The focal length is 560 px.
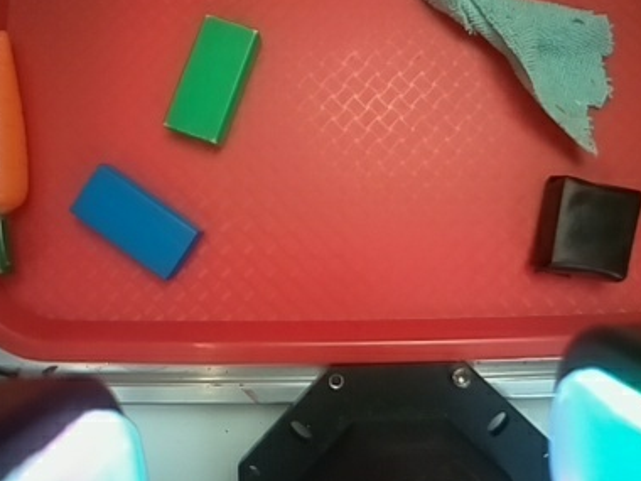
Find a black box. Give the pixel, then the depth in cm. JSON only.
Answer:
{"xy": [586, 226], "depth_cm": 26.1}

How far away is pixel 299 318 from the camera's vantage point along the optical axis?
285 millimetres

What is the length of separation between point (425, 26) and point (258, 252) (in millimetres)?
144

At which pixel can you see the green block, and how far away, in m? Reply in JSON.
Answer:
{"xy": [213, 78], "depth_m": 0.273}

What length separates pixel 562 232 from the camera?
0.261 metres

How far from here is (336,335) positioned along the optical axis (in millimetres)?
273

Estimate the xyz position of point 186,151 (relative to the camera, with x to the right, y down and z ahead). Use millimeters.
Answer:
(-69, -45, 285)

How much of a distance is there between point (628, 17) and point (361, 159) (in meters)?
0.161

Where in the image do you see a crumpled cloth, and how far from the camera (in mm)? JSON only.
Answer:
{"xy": [515, 27], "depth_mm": 263}

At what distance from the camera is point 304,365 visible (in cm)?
27.3

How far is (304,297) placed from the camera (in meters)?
0.284

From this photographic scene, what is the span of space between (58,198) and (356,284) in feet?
0.522

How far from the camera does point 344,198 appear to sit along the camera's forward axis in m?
0.282

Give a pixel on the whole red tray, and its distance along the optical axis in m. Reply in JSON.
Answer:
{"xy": [365, 333], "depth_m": 0.273}

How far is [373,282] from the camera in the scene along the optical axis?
282mm

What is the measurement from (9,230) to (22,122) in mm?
56

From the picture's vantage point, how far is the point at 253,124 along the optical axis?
28.3 centimetres

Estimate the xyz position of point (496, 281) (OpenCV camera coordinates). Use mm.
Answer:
(89, 21, 279)

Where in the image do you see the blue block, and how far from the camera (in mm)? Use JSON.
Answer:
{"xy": [135, 220], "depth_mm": 278}
